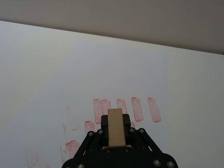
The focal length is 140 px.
(1) Which of these is closer to the viewer: the spot at pixel (157, 158) or the stamp at (115, 128)?
Solution: For the spot at pixel (157, 158) versus the stamp at (115, 128), closer to the camera is the spot at pixel (157, 158).
(2) What's the depth of the spot at pixel (127, 152) in this frame, in inches?
Solution: From the viewpoint of this photo, the spot at pixel (127, 152) is 4.5 inches away.
(3) depth of the spot at pixel (42, 87)
[inches]
Solution: The camera sees the spot at pixel (42, 87) at a depth of 9.4 inches.
(4) In three-dimensional space, how far apart are the stamp at (115, 128) and the spot at pixel (223, 122), in inches?
Solution: The 3D distance between the stamp at (115, 128) and the spot at pixel (223, 122) comes to 6.4 inches.
